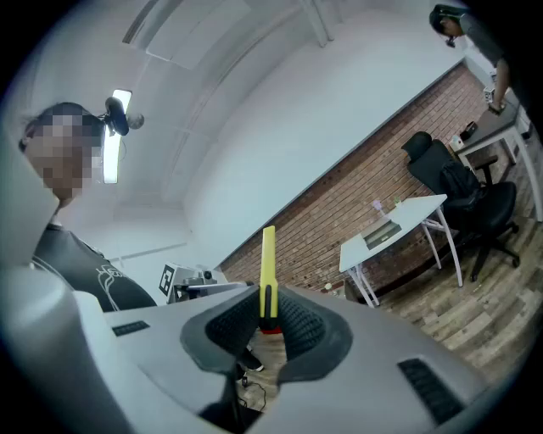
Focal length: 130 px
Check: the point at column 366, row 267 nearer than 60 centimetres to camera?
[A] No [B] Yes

[A] No

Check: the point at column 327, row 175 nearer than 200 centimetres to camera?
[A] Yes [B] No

[A] Yes

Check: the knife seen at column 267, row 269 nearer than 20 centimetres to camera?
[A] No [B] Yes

[B] Yes

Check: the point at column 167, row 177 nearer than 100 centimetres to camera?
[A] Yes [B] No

[B] No

